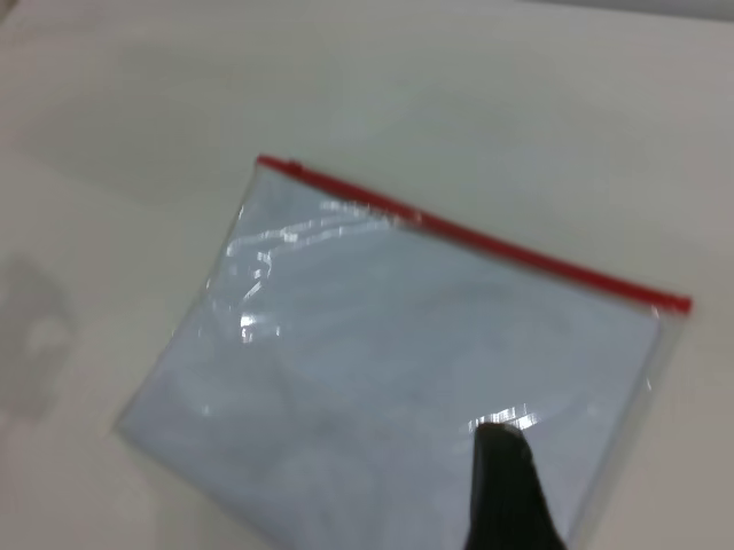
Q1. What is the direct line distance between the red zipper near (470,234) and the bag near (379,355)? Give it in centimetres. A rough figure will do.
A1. My estimate is 10 centimetres.

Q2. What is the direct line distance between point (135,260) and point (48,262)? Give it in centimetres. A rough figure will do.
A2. My estimate is 8 centimetres.

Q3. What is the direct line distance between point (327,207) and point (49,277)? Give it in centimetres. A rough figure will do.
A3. My estimate is 23 centimetres.

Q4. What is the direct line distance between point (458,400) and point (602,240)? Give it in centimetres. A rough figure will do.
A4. My estimate is 13 centimetres.

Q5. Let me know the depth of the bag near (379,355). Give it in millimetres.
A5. Roughly 435 millimetres from the viewpoint.

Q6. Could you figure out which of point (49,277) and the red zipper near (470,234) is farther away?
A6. point (49,277)

